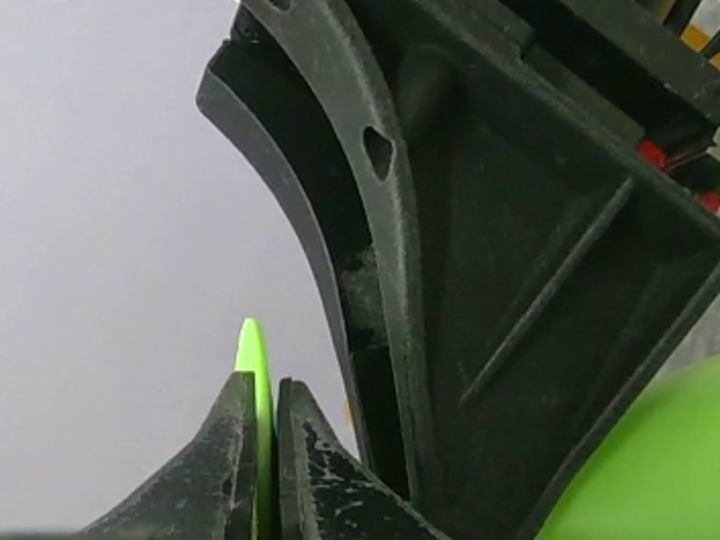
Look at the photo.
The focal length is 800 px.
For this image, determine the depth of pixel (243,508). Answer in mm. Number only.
88

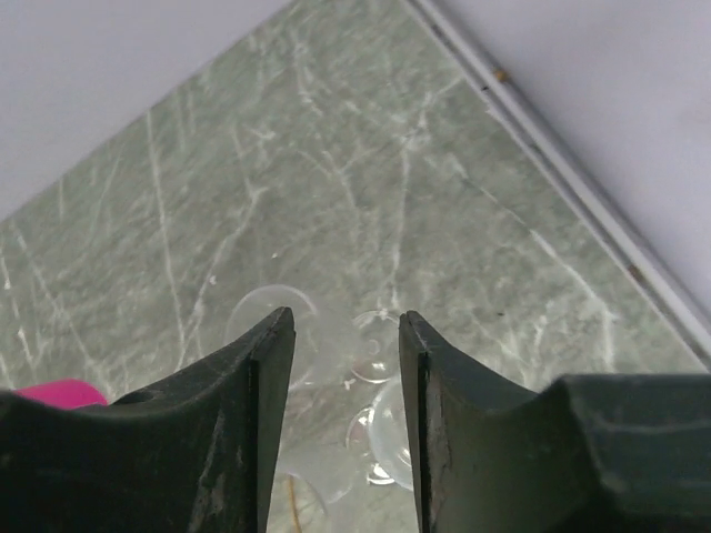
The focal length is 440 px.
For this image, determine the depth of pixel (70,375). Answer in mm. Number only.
502

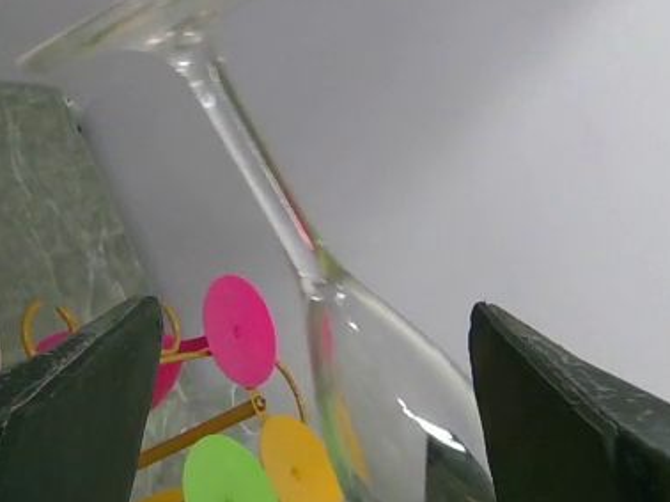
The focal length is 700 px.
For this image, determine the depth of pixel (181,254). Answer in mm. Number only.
983

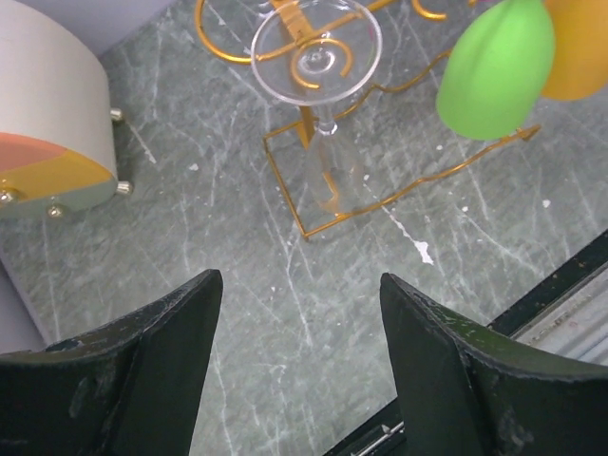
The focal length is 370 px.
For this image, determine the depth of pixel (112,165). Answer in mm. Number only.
481

